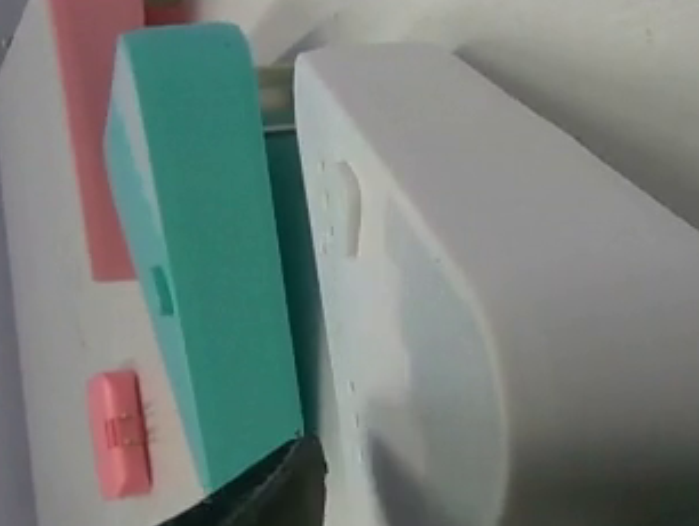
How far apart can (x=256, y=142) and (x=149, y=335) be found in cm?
22.2

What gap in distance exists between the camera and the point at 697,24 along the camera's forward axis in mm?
134

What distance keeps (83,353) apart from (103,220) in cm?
22.4

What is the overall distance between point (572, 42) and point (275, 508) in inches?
3.82

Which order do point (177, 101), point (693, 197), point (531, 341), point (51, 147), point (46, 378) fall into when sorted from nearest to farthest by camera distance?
point (531, 341) → point (693, 197) → point (177, 101) → point (51, 147) → point (46, 378)

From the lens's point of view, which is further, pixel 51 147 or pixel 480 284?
pixel 51 147

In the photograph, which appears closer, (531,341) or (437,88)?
(531,341)

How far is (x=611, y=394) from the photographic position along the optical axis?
0.289 feet

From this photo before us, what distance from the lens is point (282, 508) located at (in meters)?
0.117

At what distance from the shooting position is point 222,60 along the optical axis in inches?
9.14

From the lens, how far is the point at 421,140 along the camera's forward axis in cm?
13.2

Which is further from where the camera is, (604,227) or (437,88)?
(437,88)

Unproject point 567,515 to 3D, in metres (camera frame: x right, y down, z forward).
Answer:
(0.023, 0.027, 0.093)

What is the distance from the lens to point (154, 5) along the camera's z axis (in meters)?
0.361

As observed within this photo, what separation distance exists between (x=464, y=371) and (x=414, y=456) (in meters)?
0.029

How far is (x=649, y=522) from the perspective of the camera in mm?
98

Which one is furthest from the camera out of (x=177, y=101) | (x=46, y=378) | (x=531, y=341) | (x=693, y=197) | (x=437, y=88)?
(x=46, y=378)

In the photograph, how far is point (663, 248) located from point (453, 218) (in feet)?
0.081

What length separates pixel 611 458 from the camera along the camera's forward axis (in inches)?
3.50

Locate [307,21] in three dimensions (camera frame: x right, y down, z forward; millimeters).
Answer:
(-11, -66, 259)

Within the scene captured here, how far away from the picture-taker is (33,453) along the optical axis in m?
0.817

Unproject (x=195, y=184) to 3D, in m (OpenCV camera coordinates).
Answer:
(-0.037, -0.019, 0.232)

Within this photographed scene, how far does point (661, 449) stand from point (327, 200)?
0.090m
